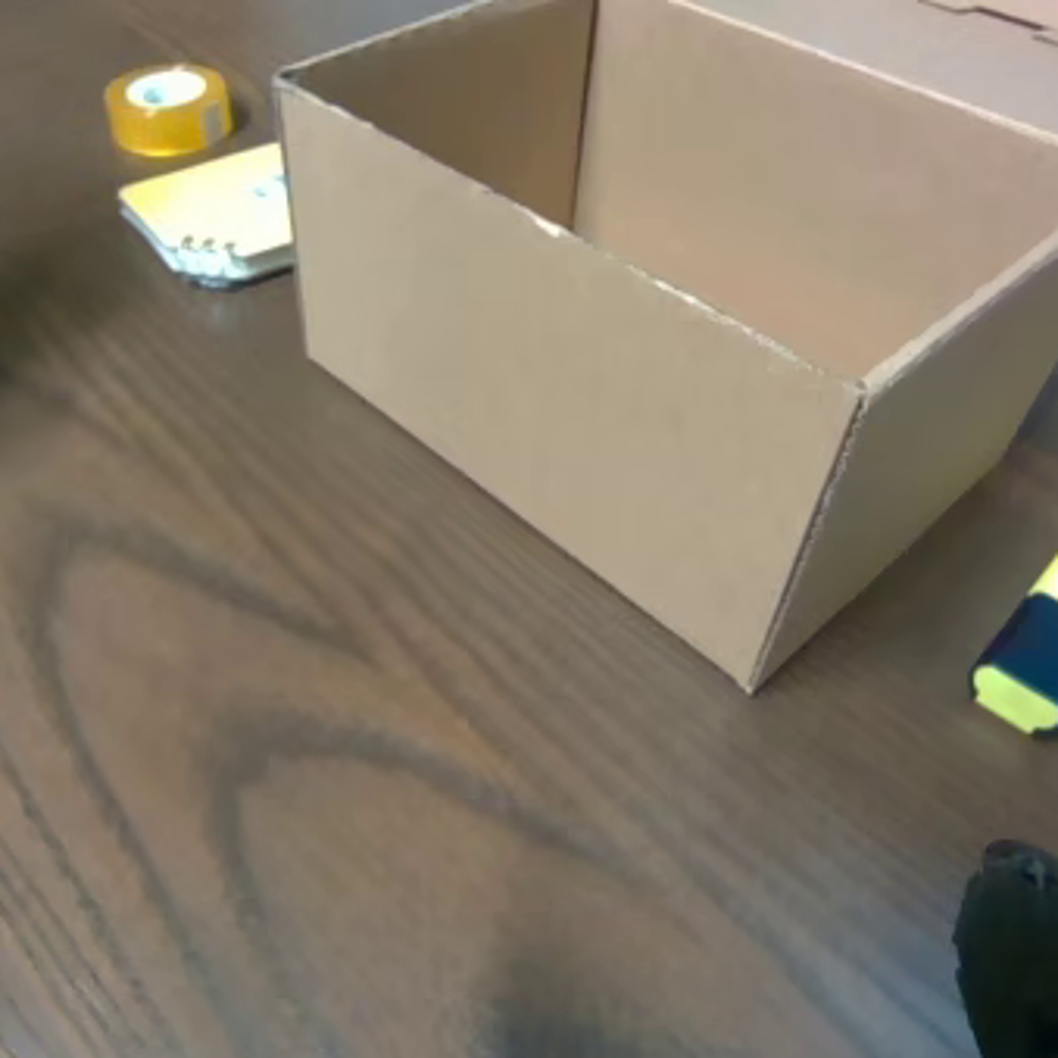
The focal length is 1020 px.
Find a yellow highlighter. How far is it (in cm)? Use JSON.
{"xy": [1040, 669], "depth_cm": 25.2}
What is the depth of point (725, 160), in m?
0.342
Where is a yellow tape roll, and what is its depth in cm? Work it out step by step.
Pixel: (166, 98)
Edge pixels: (107, 110), (229, 110)
Size in the image = 229 - 107 = 122 px
Physical size ≈ 5.4 cm
Distance from the camera = focal length · physical size / size in the image = 1020 · 5.4 / 122 = 45.1 cm
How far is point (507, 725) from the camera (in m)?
0.258
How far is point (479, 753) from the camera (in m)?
0.252
